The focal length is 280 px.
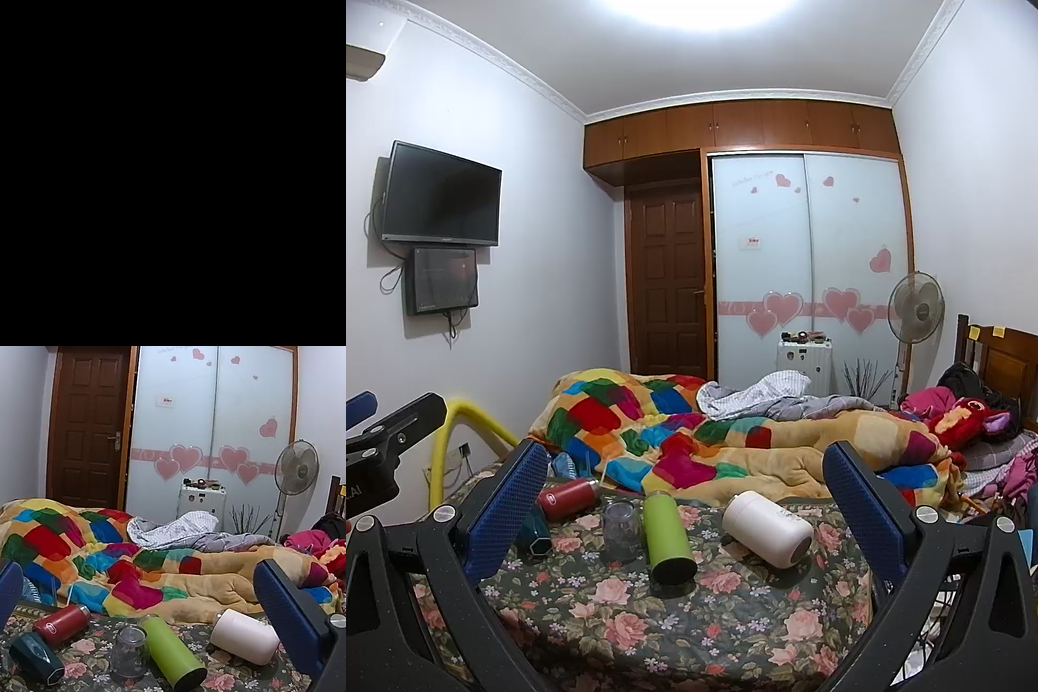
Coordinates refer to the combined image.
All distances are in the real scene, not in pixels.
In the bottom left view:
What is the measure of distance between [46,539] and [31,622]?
36.8 cm

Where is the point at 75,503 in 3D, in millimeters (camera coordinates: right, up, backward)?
(-1108, 166, -3003)

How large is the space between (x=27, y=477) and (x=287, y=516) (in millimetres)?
2632

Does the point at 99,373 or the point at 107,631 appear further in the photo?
the point at 99,373

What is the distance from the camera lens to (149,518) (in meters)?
2.48

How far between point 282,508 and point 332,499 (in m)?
0.53

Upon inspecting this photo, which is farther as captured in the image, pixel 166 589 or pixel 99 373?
pixel 99 373

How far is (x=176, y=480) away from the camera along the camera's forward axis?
2414 mm

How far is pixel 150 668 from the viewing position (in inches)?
18.77

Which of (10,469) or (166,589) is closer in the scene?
(166,589)

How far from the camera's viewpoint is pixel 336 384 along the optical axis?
5.371 ft

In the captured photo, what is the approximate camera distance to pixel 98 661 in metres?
0.47

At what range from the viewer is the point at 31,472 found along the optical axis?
2648 mm

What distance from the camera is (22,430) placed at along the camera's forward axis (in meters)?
2.24

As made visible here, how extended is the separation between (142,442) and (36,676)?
84.60 inches

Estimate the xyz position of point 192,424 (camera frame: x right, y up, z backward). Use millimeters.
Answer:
(183, 808, -2294)

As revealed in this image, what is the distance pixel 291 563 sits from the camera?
36.71 inches
